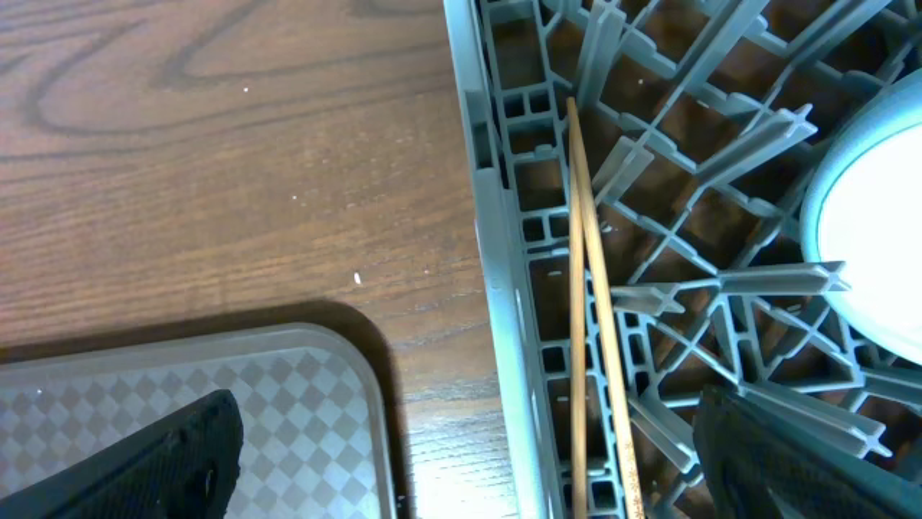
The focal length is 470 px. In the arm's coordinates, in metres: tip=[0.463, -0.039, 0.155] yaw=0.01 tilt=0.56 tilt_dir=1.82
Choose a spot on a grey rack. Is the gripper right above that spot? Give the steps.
Grey rack: pixel (696, 312)
Spot straight below the gripper: (501, 356)
Error right in the image ≈ 0.097 m
Error up in the image ≈ 0.024 m
Image right, in the arm's axes = (cos(yaw), sin(yaw)) = (cos(0.01), sin(0.01)) = (1.000, 0.010)
Image up, in the arm's axes = (-sin(yaw), cos(yaw)) = (-0.010, 1.000)
Move = error right × image right + error up × image up = 0.097 × (1.000, 0.010) + 0.024 × (-0.010, 1.000) = (0.097, 0.025) m
Target = tip + move = (0.463, -0.039) + (0.097, 0.025) = (0.560, -0.014) m
Distance to move = √(0.097² + 0.025²) = 0.100 m
Lined up (within 0.02 m)? 0.100 ≥ 0.02, so no
